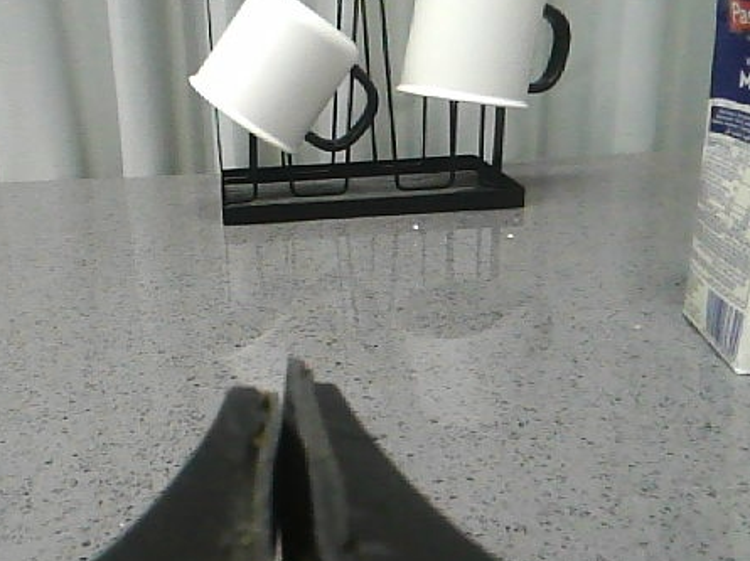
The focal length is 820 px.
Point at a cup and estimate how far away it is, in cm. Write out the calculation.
Location: (272, 71)
Edge pixels: (256, 134), (333, 25)
Apparent span = sqrt((333 - 256)**2 + (134 - 25)**2) = 133 px
Actual span ~ 8.8 cm
Distance = focal length * actual span / apparent span = 820 * 8.8 / 133 = 54.3 cm
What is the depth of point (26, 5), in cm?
73.9
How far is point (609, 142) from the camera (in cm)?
79.3
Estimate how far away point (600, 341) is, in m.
0.40
